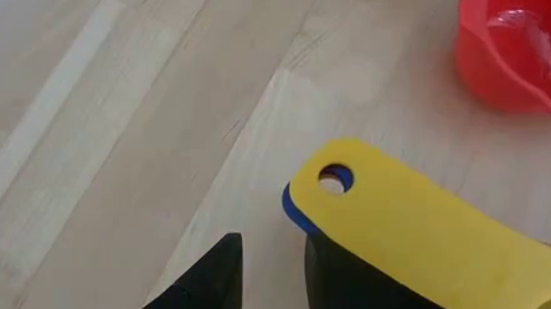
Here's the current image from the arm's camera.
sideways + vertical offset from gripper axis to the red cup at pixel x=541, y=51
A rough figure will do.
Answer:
right 12 centimetres, up 5 centimetres
